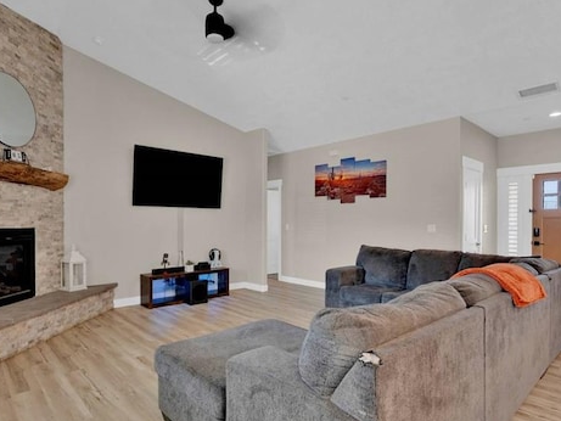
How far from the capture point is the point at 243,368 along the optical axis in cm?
140

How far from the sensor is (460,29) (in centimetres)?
328

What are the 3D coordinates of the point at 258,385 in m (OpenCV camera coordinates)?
(-0.09, 0.68, 1.32)

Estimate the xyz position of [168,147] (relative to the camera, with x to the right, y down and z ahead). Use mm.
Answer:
(-1695, -936, 5318)

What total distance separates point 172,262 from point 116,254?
2.73ft

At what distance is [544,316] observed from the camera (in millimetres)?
2497

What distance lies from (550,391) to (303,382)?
90.1 inches

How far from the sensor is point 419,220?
516 centimetres

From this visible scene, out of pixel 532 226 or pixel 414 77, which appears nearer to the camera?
pixel 414 77

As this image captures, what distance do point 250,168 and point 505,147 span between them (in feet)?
13.8

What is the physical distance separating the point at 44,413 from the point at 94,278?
2596mm

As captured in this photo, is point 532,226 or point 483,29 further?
point 532,226

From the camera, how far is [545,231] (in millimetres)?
5290

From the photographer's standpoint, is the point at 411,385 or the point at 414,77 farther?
the point at 414,77

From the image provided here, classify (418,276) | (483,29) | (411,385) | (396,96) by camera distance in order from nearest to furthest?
1. (411,385)
2. (483,29)
3. (418,276)
4. (396,96)

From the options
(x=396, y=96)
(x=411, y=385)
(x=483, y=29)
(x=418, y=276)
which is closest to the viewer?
(x=411, y=385)

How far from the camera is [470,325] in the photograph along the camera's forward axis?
1.49 m

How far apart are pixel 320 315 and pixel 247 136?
17.7 feet

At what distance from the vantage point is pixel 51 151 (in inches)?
161

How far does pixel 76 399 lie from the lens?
2245 mm

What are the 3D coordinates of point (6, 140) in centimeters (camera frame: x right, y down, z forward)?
(-278, -70, 355)

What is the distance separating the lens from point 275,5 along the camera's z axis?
10.8 ft

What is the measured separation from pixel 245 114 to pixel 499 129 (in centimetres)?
390
